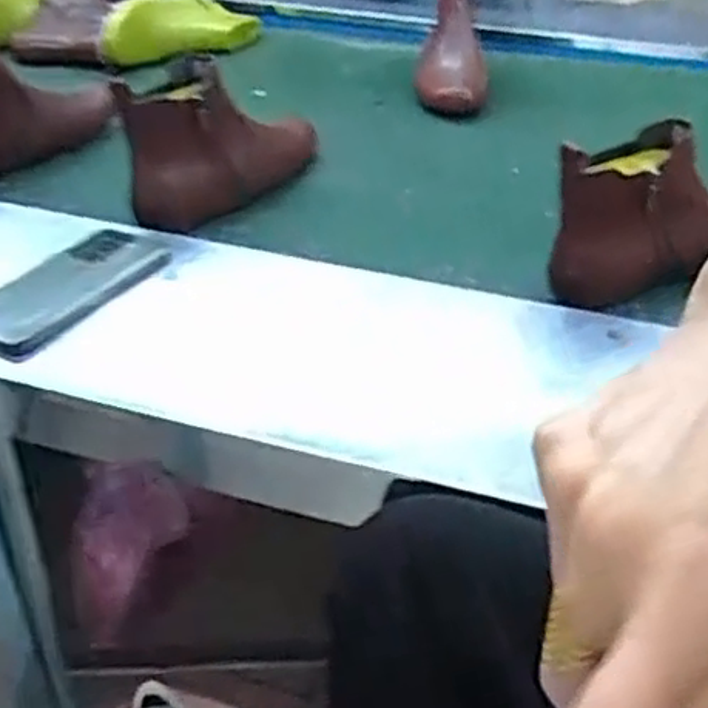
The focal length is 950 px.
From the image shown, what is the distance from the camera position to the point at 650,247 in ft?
2.508

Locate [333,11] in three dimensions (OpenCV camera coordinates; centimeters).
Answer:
(-3.1, -55.1, 152.4)

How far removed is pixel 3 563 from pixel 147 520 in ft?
1.415

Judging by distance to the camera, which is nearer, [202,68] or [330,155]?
[202,68]

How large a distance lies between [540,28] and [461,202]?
57.0 centimetres

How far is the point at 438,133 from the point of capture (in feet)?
3.981

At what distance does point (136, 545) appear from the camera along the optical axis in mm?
1040

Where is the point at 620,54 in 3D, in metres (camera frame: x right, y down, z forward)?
(0.383, -0.430, 1.326)

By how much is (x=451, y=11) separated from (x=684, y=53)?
35.0 cm

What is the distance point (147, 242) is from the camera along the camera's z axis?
2.743ft

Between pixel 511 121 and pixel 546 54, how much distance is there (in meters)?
0.251

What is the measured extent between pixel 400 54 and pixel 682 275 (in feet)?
2.577

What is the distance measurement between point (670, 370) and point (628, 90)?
46.65 inches

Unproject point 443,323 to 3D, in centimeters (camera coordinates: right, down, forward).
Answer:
(7.3, -2.5, 76.2)

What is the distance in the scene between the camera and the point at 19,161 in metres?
1.095

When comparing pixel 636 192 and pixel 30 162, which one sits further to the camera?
pixel 30 162

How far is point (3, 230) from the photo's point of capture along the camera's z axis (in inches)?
36.41

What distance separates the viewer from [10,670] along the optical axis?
617 millimetres

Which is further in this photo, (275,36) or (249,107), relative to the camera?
(275,36)

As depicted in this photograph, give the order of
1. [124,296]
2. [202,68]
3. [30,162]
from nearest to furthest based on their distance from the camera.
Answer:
[124,296] → [202,68] → [30,162]

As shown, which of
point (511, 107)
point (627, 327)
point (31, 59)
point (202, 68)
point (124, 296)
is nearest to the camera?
point (627, 327)

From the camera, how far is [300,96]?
1.287 m

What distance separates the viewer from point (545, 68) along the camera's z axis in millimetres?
1370
